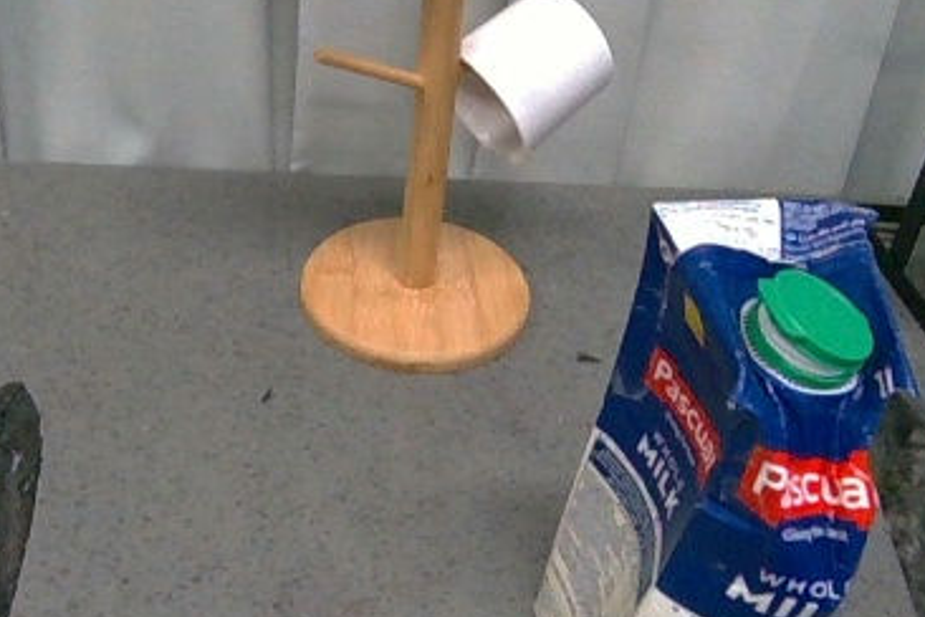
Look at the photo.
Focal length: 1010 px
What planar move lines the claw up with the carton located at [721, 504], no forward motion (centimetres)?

9.0 right; 13.0 down

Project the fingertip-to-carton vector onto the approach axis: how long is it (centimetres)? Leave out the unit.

11.8

